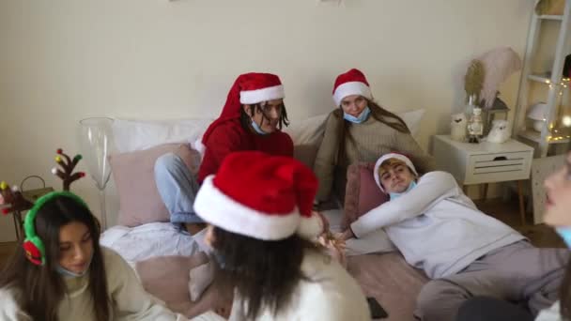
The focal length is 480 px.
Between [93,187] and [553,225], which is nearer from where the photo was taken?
[553,225]

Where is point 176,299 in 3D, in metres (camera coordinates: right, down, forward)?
(-0.39, 0.50, 1.71)

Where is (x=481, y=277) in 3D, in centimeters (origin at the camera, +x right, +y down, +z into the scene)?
(68, 41, 167)

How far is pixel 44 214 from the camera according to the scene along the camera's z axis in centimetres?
126

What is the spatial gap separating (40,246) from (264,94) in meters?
1.14

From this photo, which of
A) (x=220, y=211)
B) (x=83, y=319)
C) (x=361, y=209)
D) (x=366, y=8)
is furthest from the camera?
(x=366, y=8)

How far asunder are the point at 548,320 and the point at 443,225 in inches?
27.9

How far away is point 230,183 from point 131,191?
1263 millimetres

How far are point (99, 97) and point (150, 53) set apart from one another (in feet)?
1.08

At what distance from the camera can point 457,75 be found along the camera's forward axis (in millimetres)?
2846

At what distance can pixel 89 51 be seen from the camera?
2260 millimetres

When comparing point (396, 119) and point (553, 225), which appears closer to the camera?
point (553, 225)

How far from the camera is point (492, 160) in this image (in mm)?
2629

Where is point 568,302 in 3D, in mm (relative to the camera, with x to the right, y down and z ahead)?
(674, 339, 1149)

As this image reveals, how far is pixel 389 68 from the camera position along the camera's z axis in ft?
8.89

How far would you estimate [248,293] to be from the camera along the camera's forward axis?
1137 millimetres

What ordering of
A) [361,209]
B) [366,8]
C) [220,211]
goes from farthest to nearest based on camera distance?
[366,8], [361,209], [220,211]

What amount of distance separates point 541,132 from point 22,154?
9.32ft

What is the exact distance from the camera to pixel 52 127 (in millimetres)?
2332

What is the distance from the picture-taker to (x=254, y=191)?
103cm

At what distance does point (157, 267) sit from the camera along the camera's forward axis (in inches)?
73.4

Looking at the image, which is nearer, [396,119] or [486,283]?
[486,283]

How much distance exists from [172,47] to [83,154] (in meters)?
0.68
